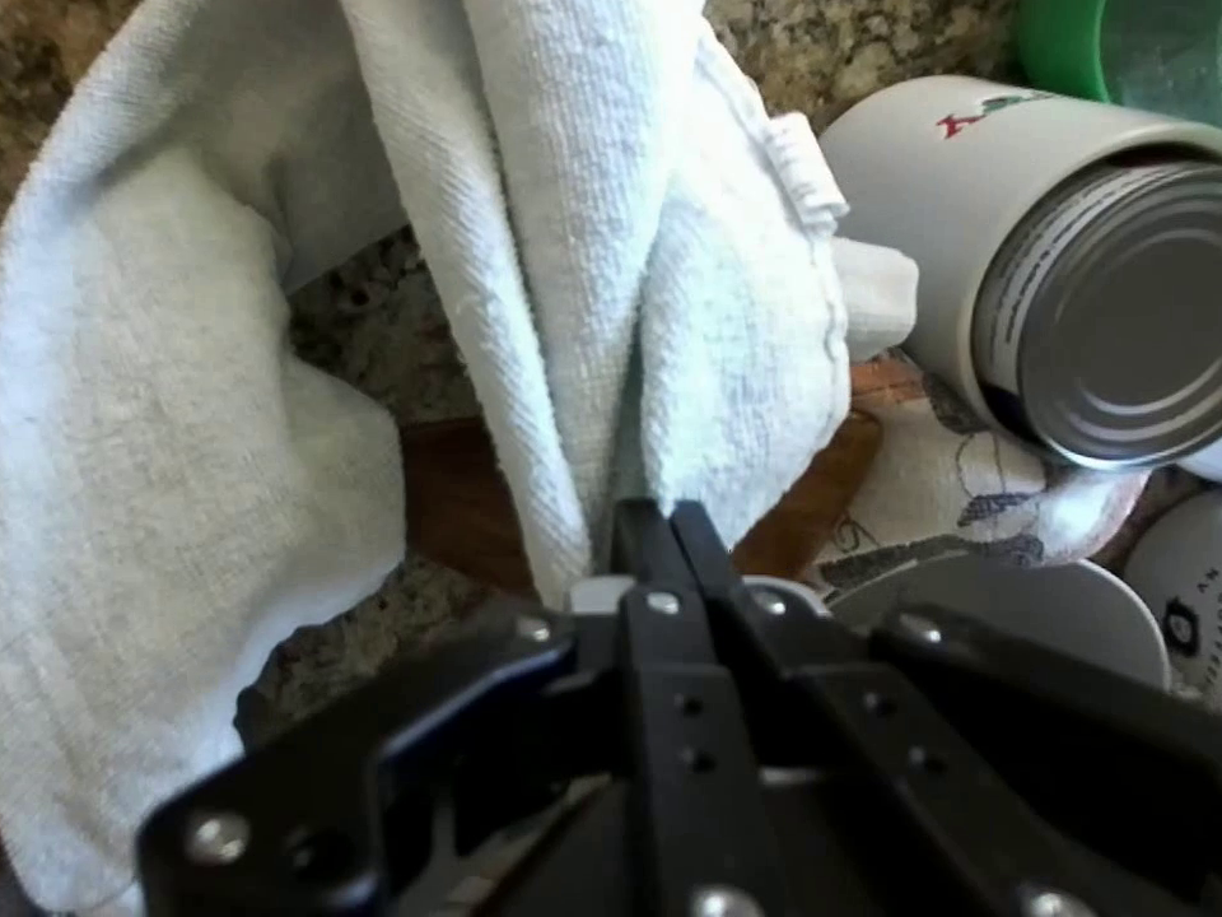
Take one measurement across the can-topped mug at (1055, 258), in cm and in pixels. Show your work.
Actual size ≈ 8.8 cm
Endpoints: (1021, 437), (1086, 101)
Size in the image = √((1086 − 1021)² + (437 − 101)²) = 342 px
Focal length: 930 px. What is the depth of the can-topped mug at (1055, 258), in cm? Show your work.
Distance from the camera = focal length × actual size / size in the image = 930 × 8.8 / 342 = 23.9 cm
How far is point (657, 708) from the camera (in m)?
0.097
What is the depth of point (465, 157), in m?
0.150
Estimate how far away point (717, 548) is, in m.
0.147
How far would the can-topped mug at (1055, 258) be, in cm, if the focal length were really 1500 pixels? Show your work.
Distance from the camera = focal length × actual size / size in the image = 1500 × 8.8 / 342 = 38.6 cm
